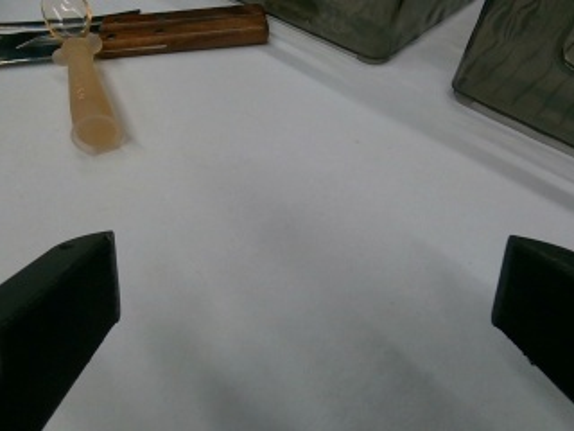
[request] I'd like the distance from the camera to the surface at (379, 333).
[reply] about 12.5 centimetres
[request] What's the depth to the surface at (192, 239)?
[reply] about 14.5 centimetres
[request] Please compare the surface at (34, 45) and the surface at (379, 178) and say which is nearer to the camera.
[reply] the surface at (379, 178)
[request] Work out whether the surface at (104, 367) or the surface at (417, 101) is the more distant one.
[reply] the surface at (417, 101)
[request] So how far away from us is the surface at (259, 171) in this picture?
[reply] about 16.6 centimetres
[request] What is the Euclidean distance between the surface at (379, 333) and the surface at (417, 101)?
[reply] about 12.1 centimetres
